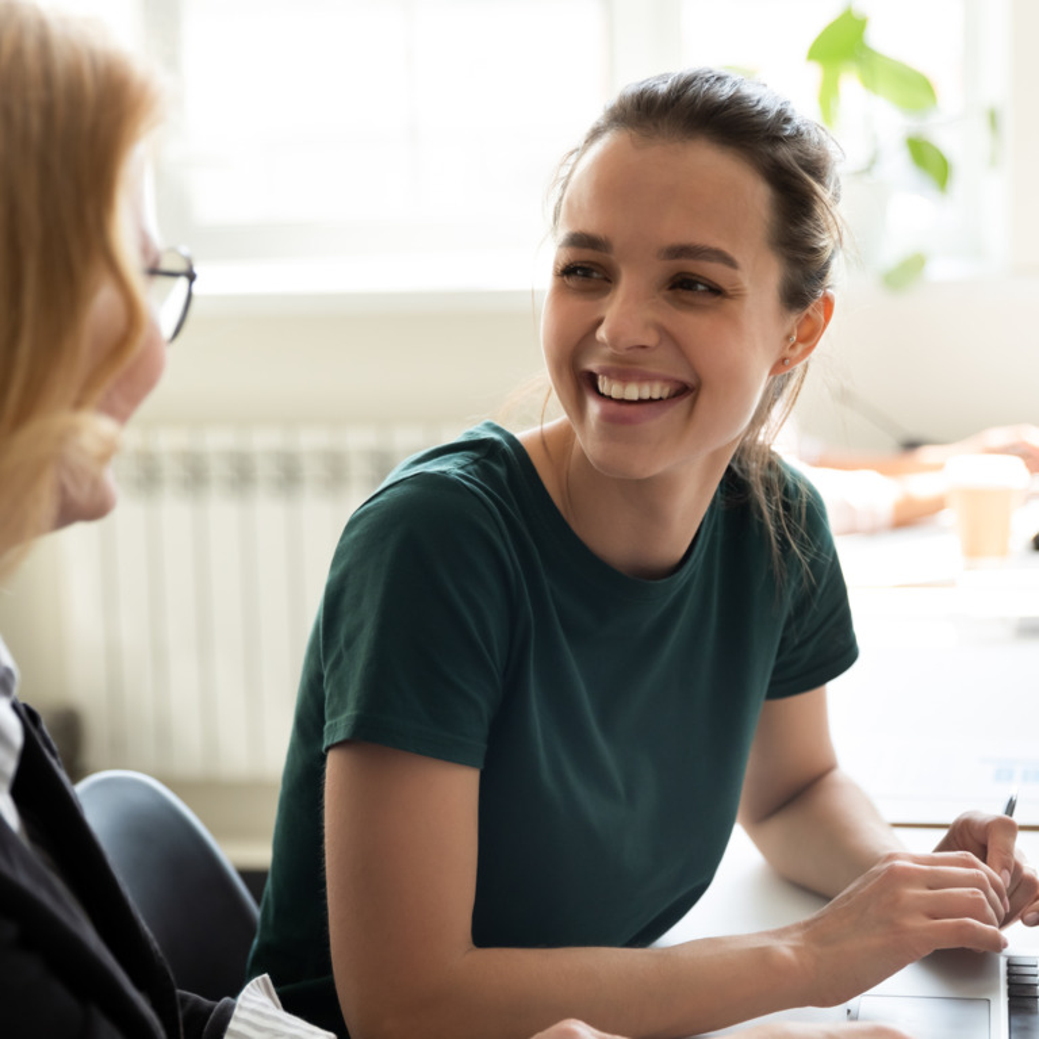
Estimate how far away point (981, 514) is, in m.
1.816
